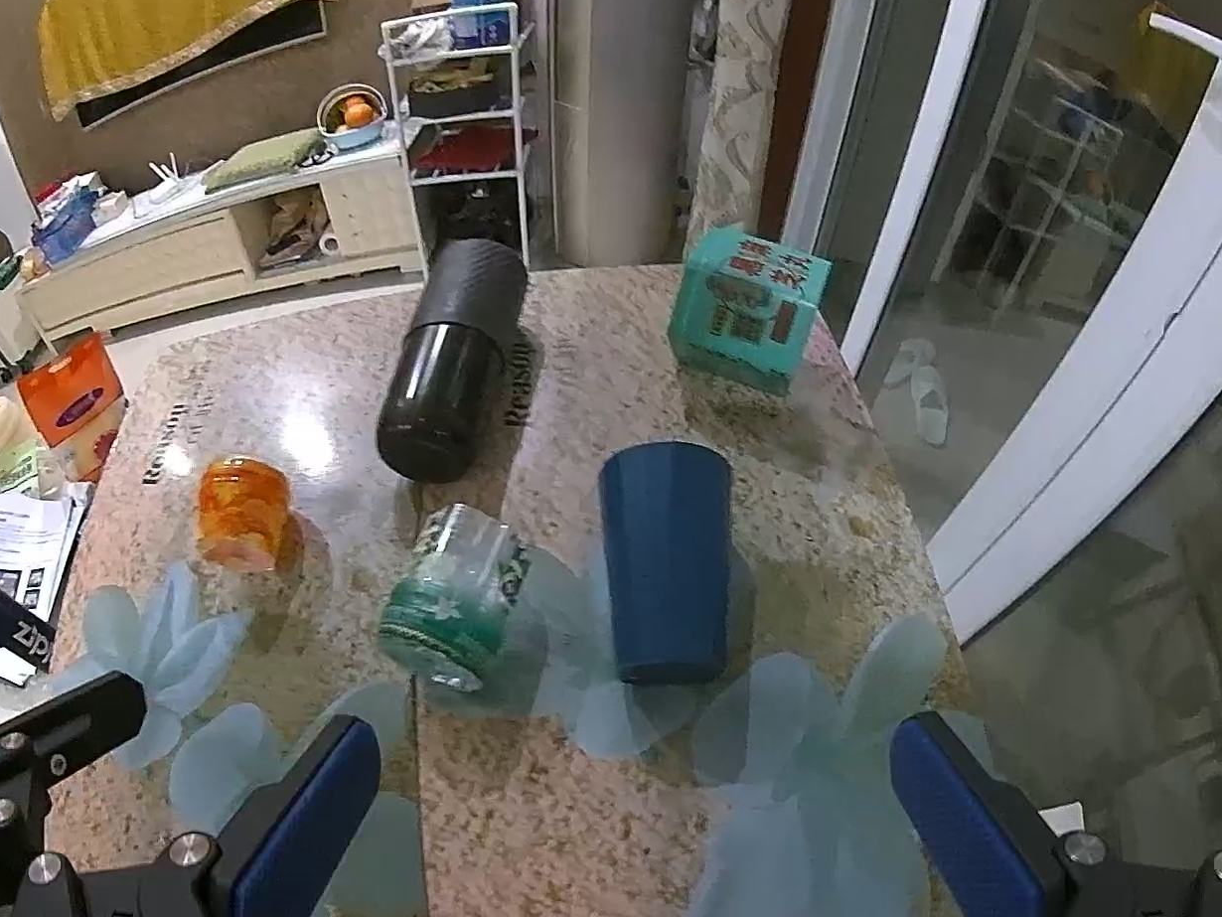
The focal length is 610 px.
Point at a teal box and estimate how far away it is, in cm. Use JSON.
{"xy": [746, 305], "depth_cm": 36.9}
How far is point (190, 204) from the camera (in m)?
1.26
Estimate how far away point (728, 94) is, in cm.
111.1
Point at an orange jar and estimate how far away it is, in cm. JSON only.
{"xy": [244, 498], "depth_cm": 30.8}
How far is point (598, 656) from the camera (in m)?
0.33
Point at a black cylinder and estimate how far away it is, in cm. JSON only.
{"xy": [465, 323], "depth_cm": 36.4}
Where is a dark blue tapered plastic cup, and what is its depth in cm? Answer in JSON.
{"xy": [664, 493], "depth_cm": 30.9}
